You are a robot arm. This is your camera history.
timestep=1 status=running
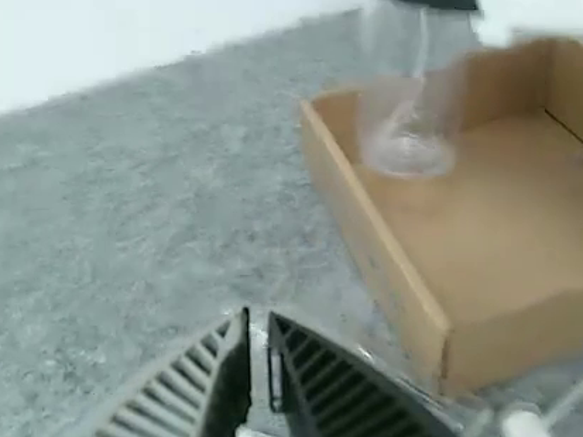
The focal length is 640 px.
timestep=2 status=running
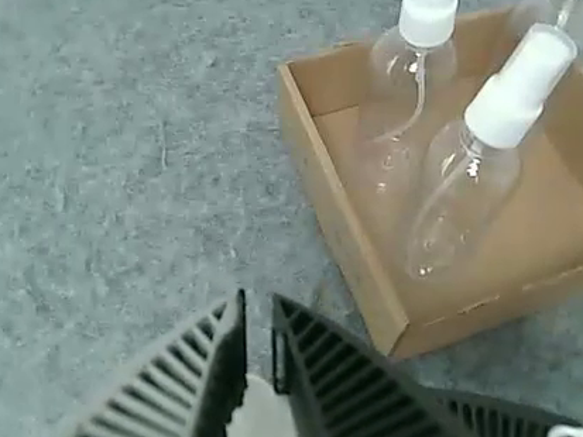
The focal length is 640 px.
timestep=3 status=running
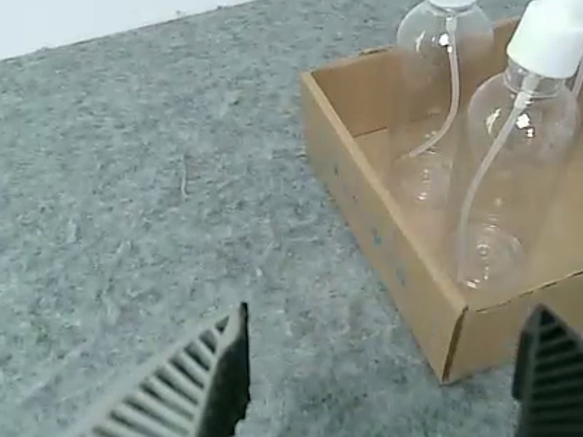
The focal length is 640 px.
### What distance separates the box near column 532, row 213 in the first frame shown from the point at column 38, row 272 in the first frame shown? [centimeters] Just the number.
26.5

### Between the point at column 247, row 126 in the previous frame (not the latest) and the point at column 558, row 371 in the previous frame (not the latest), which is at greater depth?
point at column 247, row 126 in the previous frame (not the latest)

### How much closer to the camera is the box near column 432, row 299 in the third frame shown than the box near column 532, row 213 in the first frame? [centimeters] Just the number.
9.1

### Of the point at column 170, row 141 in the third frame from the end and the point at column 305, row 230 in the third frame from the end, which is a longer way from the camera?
point at column 170, row 141 in the third frame from the end

